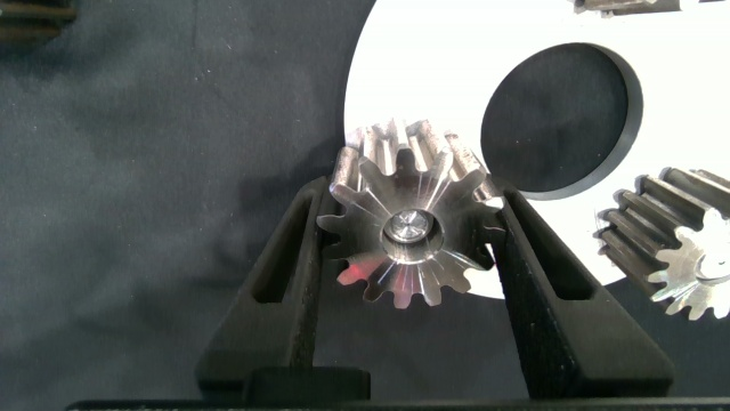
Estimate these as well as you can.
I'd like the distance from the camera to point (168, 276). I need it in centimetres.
From where the picture was taken, point (168, 276) is about 15.4 centimetres away.
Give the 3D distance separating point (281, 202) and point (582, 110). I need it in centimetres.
The 3D distance between point (281, 202) and point (582, 110) comes to 11.0 centimetres.
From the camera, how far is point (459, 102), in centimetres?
The camera sees point (459, 102) at a depth of 11.9 centimetres.
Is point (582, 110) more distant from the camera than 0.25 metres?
no
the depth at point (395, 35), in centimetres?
From the viewpoint of this photo, point (395, 35) is 11.0 centimetres away.
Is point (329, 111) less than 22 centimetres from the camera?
yes
